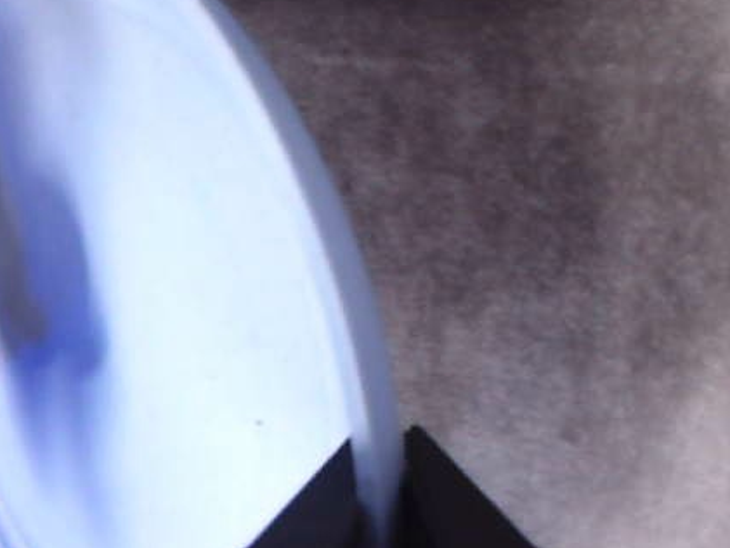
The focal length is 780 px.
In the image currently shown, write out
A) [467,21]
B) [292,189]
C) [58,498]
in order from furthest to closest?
[58,498] → [467,21] → [292,189]

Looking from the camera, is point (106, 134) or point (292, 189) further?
point (106, 134)

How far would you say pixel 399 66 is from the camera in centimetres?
18.6

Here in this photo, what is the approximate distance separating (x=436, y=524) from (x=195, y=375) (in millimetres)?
80

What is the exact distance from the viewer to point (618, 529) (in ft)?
0.538

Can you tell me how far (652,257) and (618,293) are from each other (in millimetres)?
10

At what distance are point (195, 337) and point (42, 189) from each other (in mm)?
56

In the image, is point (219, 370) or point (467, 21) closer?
point (219, 370)

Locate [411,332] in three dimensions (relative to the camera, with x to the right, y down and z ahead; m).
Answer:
(0.011, 0.014, 0.190)

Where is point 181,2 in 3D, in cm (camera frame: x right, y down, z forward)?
(-2.3, -3.4, 9.8)

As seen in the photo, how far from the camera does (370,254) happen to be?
19.6 centimetres

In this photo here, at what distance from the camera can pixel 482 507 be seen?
0.310 ft

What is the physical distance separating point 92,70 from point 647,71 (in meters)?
0.108

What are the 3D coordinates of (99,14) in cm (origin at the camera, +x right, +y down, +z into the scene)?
(-4.8, -4.7, 14.4)

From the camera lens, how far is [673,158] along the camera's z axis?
0.497ft

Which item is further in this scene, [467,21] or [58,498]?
[58,498]

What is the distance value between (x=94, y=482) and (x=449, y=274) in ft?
0.317

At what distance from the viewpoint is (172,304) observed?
0.159 m

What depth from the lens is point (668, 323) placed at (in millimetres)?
155

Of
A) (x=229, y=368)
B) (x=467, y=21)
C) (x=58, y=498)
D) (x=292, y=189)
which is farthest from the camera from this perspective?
(x=58, y=498)

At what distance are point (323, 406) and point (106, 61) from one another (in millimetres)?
77

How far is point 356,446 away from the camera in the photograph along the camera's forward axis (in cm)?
9.5

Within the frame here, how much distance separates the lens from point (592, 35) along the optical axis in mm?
159
